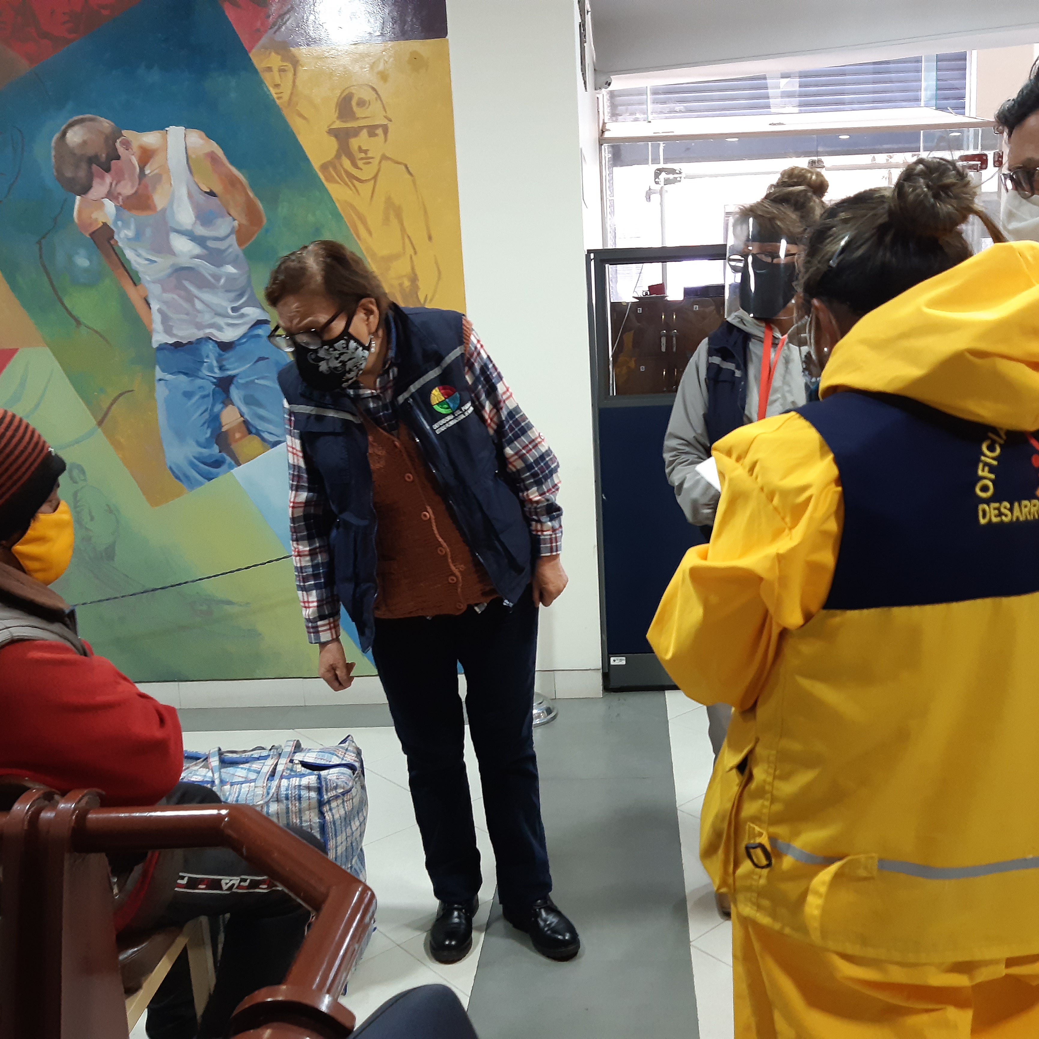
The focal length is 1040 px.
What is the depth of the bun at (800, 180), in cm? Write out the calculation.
Opposite edges: (779, 174), (828, 186)
True size across the view ≈ 10.6 cm
Apparent size = sqrt((828 - 779)^2 + (186 - 174)^2) = 50 px
Distance from the camera = focal length * true size / apparent size = 1040 * 10.6 / 50 = 220.5 cm
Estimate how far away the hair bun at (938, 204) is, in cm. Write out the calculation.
Opposite edges: (889, 198), (976, 198)
True size across the view ≈ 9.1 cm
Apparent size = 976 - 889 = 87 px
Distance from the camera = focal length * true size / apparent size = 1040 * 9.1 / 87 = 108.8 cm
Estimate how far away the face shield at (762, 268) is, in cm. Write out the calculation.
Opposite edges: (756, 220), (756, 319)
True size across the view ≈ 19.6 cm
Apparent size = 319 - 220 = 99 px
Distance from the camera = focal length * true size / apparent size = 1040 * 19.6 / 99 = 205.9 cm
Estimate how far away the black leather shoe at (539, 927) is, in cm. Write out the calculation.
Opposite edges: (503, 905), (559, 961)
True size across the view ≈ 17.8 cm
Apparent size = sqrt((559 - 503)^2 + (961 - 905)^2) = 79 px
Distance from the camera = focal length * true size / apparent size = 1040 * 17.8 / 79 = 234.3 cm
